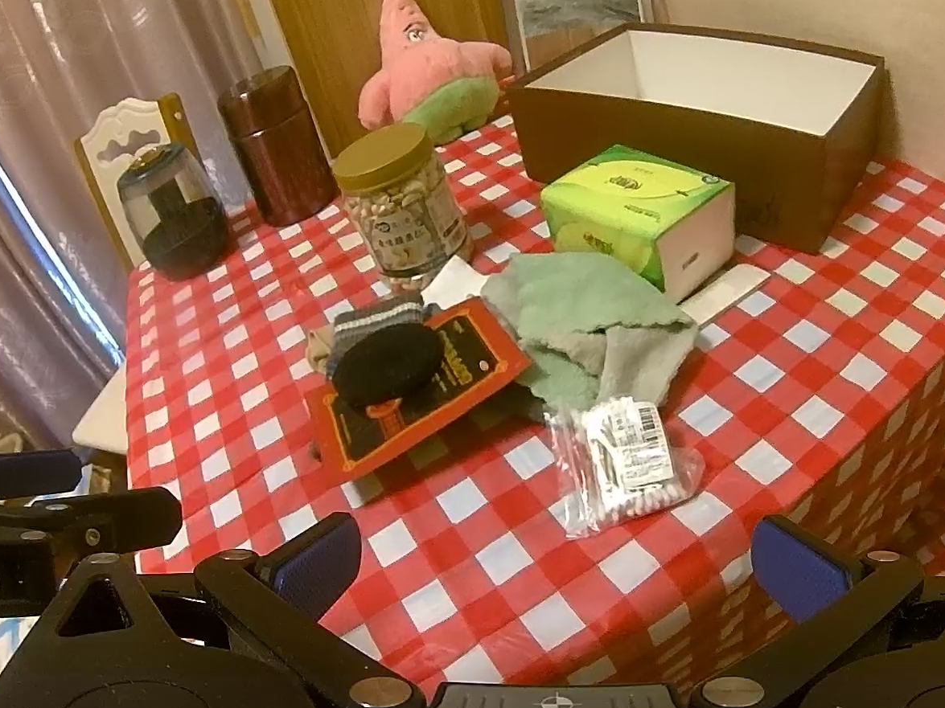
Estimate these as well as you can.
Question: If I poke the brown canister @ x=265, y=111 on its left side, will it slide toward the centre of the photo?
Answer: yes

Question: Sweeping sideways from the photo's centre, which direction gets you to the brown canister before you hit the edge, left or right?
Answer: left

